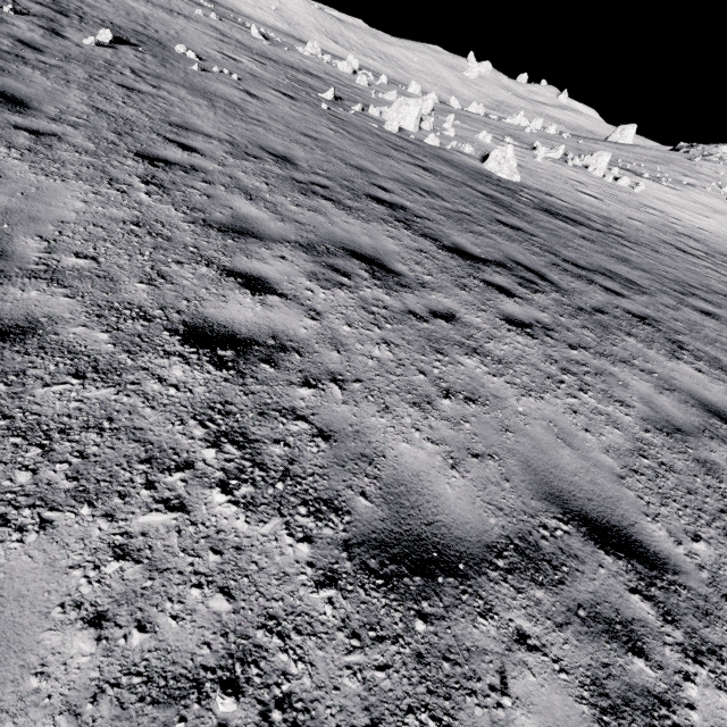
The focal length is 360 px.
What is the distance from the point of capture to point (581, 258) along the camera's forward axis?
31.9ft

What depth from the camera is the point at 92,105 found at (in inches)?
244

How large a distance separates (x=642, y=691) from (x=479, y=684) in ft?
3.38

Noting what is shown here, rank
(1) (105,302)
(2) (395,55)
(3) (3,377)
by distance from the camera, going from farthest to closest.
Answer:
(2) (395,55) > (1) (105,302) > (3) (3,377)

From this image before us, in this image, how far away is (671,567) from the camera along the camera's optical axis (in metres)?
2.77

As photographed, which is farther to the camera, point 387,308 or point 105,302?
point 387,308

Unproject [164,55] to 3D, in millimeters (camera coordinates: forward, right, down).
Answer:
(11672, -6401, -9903)

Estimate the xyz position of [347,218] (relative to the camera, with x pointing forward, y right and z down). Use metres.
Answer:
(6.12, -0.28, -2.44)

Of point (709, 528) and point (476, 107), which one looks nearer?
point (709, 528)

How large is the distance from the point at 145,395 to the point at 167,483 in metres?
0.68

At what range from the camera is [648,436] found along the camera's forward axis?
407 cm

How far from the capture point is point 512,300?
5.82 metres

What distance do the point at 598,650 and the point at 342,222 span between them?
18.9ft

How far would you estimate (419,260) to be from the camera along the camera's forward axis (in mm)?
5785

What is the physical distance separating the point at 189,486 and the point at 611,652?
2634mm

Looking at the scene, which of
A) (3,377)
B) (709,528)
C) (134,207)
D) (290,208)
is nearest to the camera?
(3,377)

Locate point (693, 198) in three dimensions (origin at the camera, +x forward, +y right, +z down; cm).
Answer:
(2969, 2695, -1350)

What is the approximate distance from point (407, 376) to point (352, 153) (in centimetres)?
894

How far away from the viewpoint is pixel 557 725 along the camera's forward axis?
178cm

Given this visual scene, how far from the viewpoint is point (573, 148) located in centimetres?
3338

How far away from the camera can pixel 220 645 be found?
1.59 m

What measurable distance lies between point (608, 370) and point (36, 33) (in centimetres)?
1404

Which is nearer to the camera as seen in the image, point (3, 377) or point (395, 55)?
point (3, 377)
